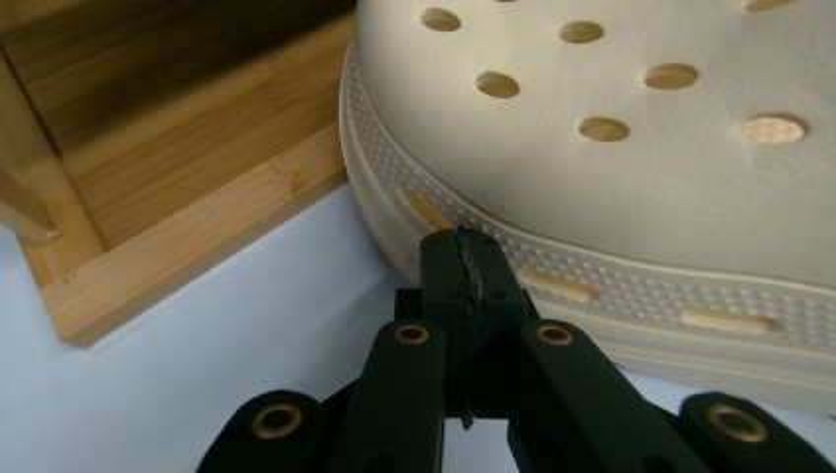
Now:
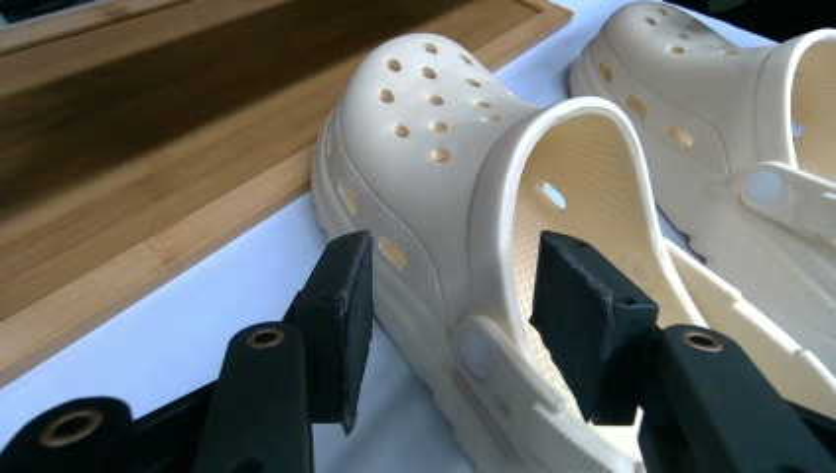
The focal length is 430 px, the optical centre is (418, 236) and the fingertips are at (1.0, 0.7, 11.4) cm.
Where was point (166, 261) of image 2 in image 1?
[294, 188]
